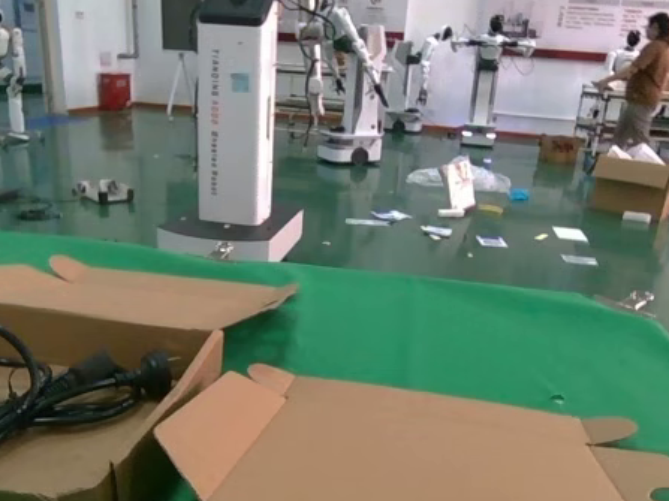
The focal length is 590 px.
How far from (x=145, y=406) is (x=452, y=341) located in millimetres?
307

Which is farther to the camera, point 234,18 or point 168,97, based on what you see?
point 168,97

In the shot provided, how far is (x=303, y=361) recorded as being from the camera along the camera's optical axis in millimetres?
544

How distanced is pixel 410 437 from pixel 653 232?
4252 mm

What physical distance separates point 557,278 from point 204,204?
183.1cm

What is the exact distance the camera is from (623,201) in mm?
4419

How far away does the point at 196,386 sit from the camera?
0.422m

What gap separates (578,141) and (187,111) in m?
4.425

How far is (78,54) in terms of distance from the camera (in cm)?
639.6

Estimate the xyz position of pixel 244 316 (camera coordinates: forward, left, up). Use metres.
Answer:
(0.517, 0.079, -0.058)

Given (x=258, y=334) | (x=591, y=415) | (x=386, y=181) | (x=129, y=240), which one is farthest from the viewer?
(x=386, y=181)

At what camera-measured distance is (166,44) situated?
6685mm

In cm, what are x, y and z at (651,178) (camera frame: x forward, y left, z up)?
(427.0, -231.3, 52.2)

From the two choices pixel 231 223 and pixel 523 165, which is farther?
pixel 523 165

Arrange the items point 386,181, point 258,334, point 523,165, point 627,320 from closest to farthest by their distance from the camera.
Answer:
point 258,334 → point 627,320 → point 386,181 → point 523,165

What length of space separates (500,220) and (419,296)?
11.544ft

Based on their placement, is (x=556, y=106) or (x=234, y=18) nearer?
(x=234, y=18)

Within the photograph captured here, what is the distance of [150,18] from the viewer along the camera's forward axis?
6776mm

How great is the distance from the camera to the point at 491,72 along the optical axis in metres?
6.417

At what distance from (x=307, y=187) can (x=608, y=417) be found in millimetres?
4234

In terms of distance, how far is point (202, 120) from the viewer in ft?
8.338

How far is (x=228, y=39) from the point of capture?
8.013 ft

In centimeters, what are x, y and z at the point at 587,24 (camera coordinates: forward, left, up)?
(621.5, -265.6, 237.1)
